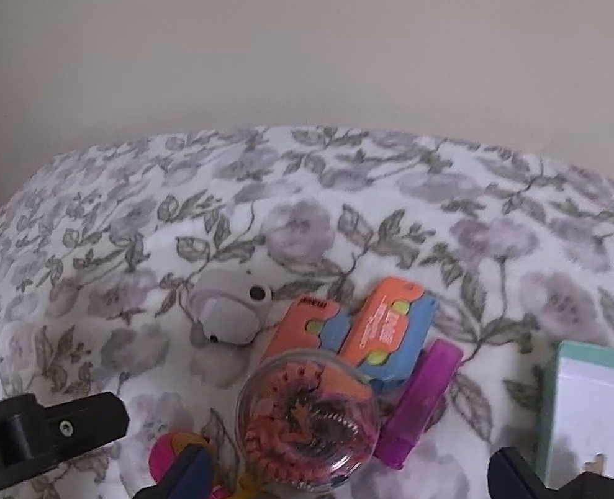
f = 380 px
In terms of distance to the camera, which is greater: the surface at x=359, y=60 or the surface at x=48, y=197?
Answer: That's the surface at x=48, y=197.
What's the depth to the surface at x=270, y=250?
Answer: About 305 millimeters.
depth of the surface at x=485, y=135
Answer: 382 millimeters.
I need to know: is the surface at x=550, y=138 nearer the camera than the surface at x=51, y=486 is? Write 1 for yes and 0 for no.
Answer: 0
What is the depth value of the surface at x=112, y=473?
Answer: Depth: 191 millimeters.
